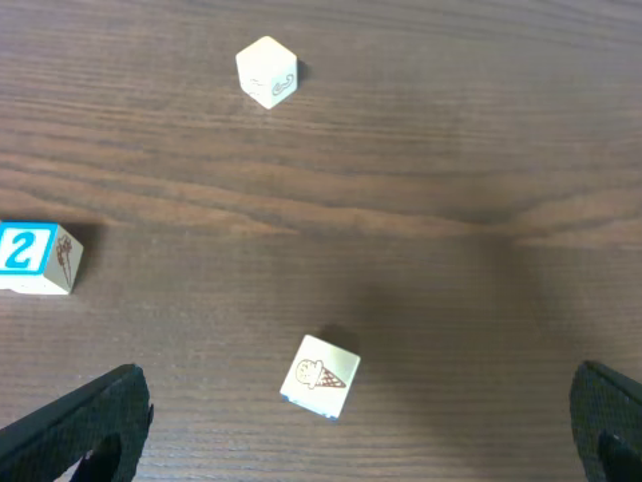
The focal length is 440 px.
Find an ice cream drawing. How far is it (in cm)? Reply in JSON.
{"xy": [313, 375], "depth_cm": 20.7}
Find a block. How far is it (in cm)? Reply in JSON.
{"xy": [266, 62], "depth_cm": 28.9}
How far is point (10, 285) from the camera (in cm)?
22.3
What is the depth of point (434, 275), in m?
0.268
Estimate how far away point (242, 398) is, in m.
0.228
